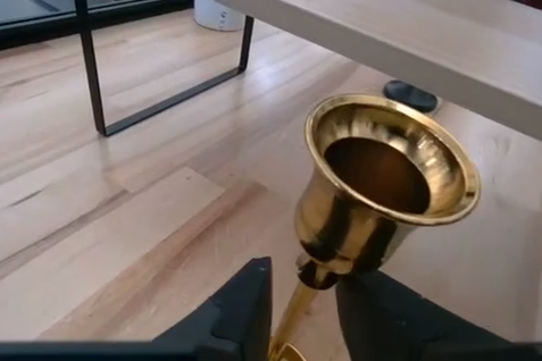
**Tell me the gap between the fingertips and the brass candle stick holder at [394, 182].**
4.0 cm

